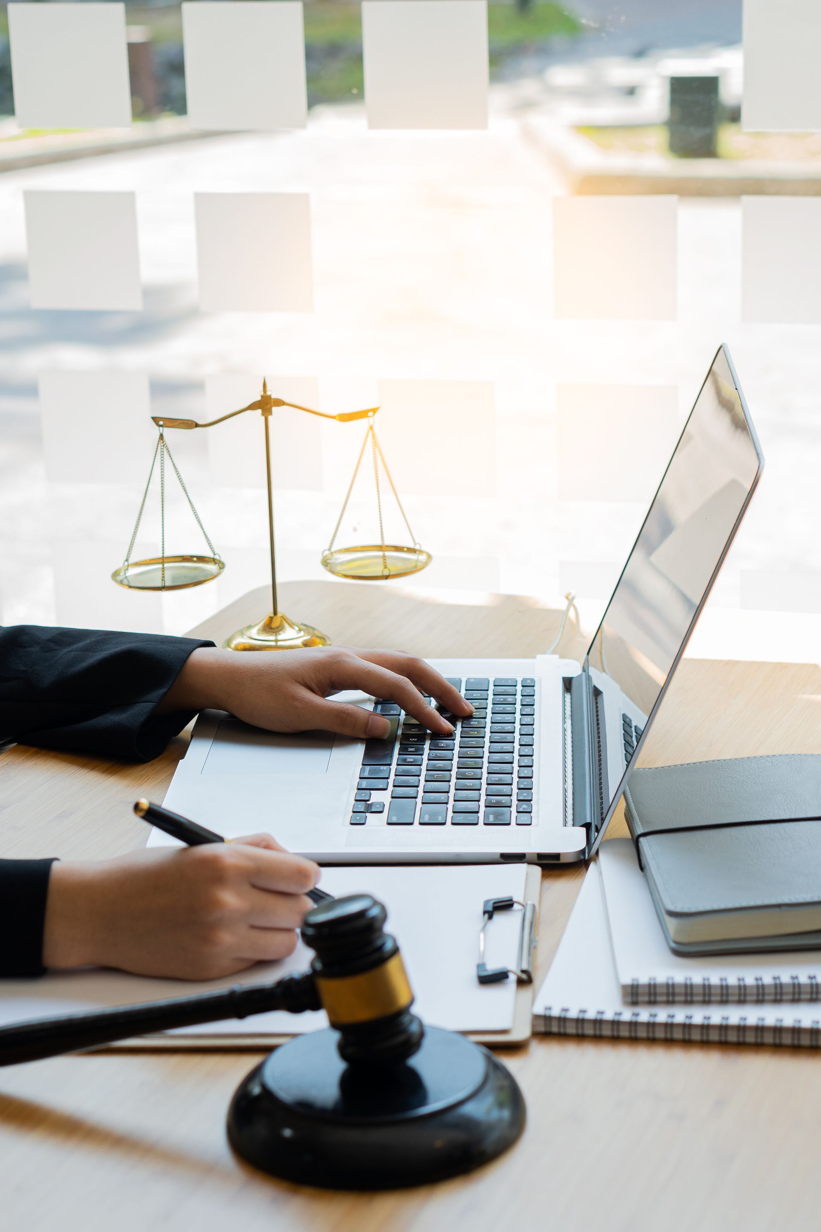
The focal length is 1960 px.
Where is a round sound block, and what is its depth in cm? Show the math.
Location: (376, 1114)
Endpoints: (228, 1121), (523, 1106)
Size in the image = √((523 − 228)² + (1121 − 1106)²) = 295 px
Real size ≈ 11.7 cm
Distance from the camera = focal length × real size / size in the image = 1960 × 11.7 / 295 = 77.7 cm
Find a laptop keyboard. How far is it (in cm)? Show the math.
Location: (454, 763)
Endpoints: (351, 815), (533, 724)
Size in the image = √((533 − 351)² + (815 − 724)²) = 203 px
Real size ≈ 10.8 cm
Distance from the camera = focal length × real size / size in the image = 1960 × 10.8 / 203 = 104.3 cm
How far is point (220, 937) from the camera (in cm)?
85.7
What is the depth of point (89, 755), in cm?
110.2
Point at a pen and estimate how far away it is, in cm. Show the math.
Location: (193, 834)
Endpoints: (134, 805), (329, 898)
Size in the image = √((329 − 134)² + (898 − 805)²) = 216 px
Real size ≈ 9.5 cm
Distance from the camera = focal length × real size / size in the image = 1960 × 9.5 / 216 = 86.2 cm
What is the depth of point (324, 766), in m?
1.056
